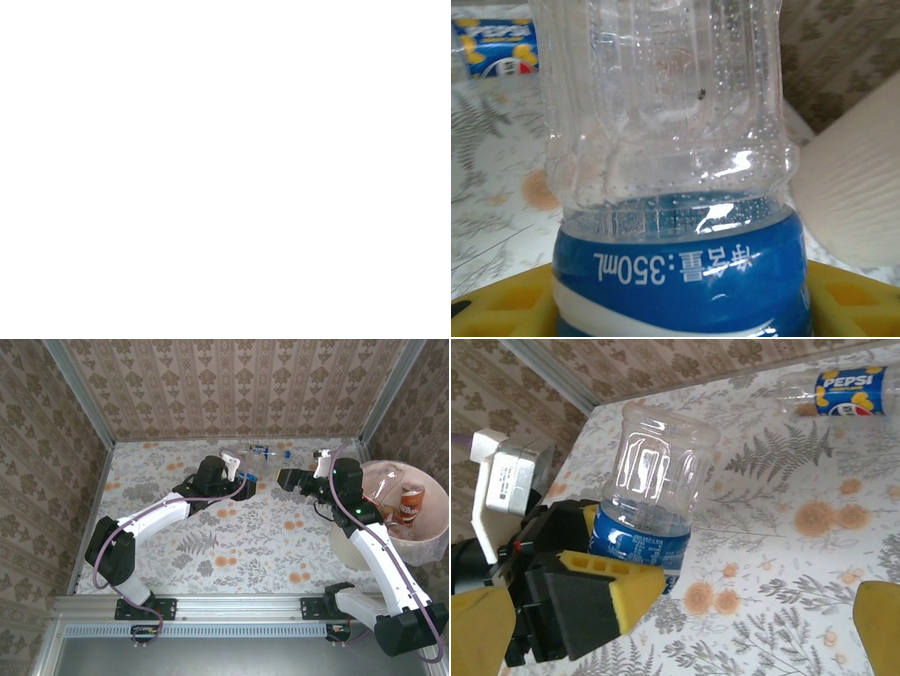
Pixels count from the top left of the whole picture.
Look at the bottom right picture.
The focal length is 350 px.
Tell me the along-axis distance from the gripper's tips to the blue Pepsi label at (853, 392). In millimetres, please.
329
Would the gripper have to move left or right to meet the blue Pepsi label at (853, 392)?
right
